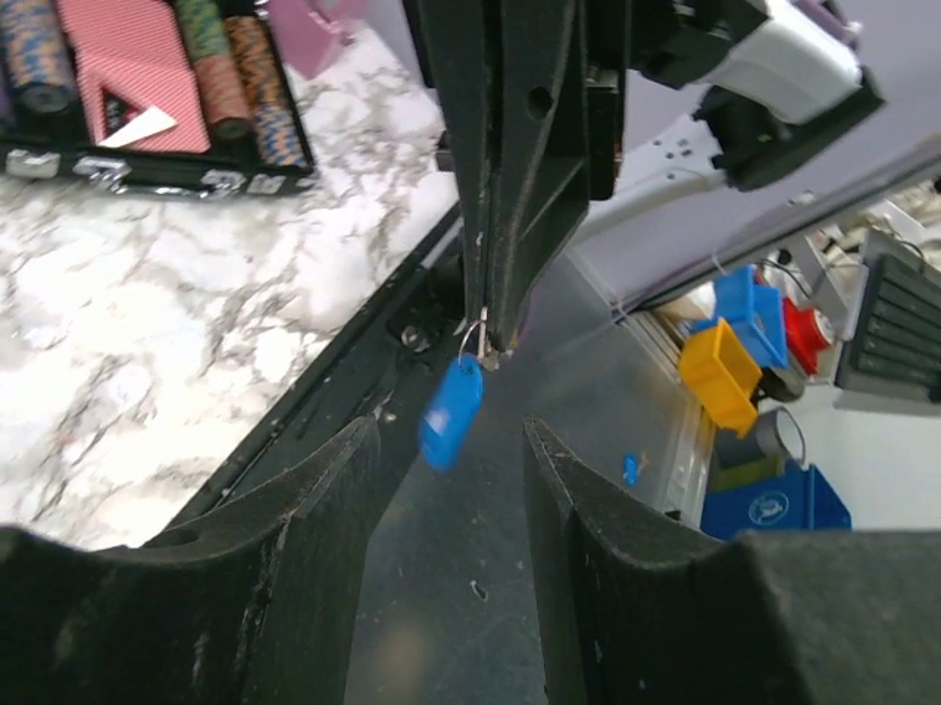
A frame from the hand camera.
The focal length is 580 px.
What distance is the blue tag located at 456,388 from the robot's fingertips (cm)? Round it. Leave out the unit.
Answer:
4
